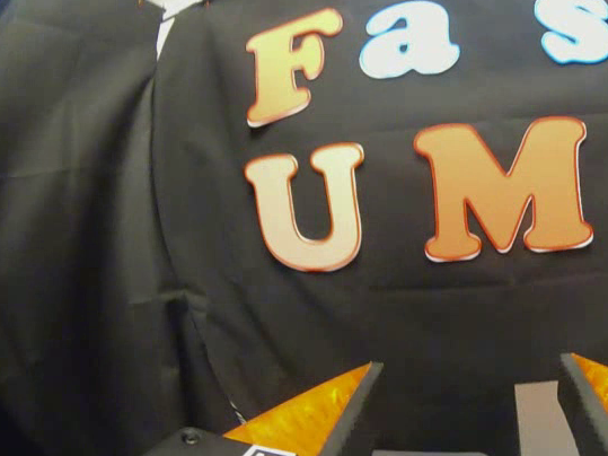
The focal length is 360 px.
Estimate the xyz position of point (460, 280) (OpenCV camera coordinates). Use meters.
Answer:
(0.322, 0.130, 0.704)

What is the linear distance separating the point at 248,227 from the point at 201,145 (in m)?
0.299

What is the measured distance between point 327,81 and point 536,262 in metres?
0.665

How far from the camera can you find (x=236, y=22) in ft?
3.032

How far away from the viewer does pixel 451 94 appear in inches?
26.36

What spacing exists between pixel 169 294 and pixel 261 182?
1.450 feet

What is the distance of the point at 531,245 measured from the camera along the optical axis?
625mm

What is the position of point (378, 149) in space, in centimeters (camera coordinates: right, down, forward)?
(15.3, -19.1, 75.1)

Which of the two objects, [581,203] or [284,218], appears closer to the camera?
[581,203]

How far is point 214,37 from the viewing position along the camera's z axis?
0.961 meters

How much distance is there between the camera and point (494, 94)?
0.626 meters

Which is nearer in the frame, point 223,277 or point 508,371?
point 508,371

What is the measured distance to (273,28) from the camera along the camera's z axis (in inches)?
33.92

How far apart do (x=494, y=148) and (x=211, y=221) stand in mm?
745

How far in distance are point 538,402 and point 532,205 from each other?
44.4 cm

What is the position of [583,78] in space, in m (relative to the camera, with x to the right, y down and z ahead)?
(0.550, -0.375, 0.531)

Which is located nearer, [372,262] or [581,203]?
[581,203]

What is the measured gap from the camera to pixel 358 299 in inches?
32.15

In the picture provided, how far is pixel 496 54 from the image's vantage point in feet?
2.024

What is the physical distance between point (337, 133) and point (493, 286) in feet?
1.682

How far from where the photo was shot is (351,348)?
2.778 feet
